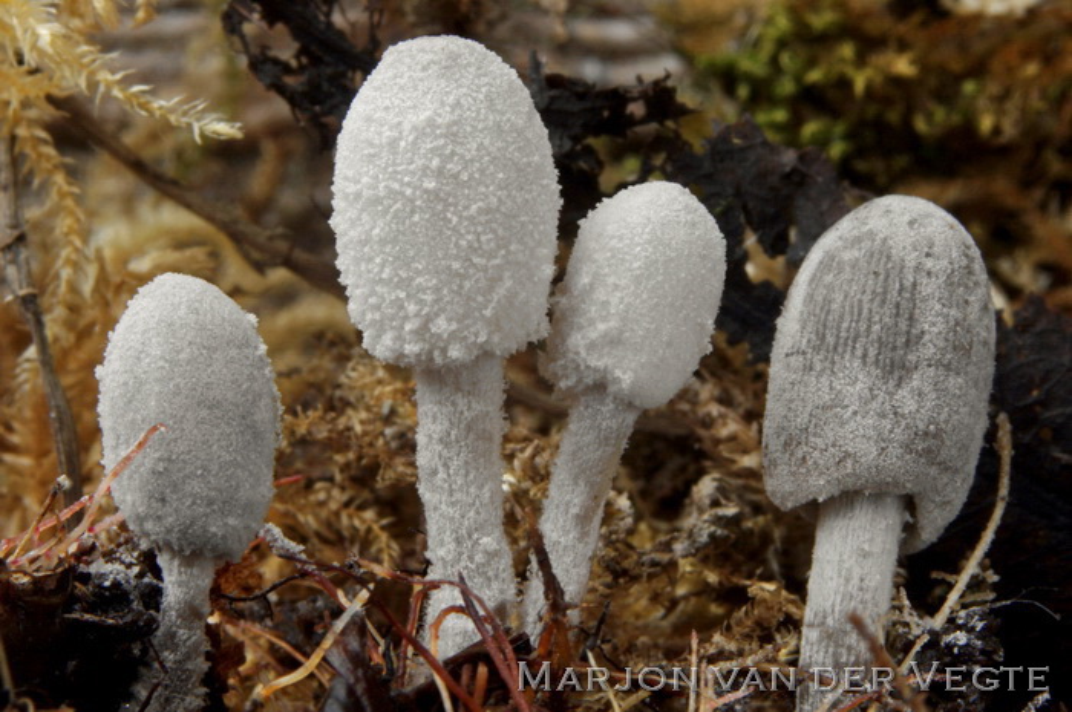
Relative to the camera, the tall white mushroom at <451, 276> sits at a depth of 44 mm.
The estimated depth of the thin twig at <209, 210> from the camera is 63 mm.
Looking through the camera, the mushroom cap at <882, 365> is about 47 mm away.
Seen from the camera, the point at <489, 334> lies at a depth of 45 mm.
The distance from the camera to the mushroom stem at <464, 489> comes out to 48 mm.
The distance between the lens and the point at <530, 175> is 45 mm.
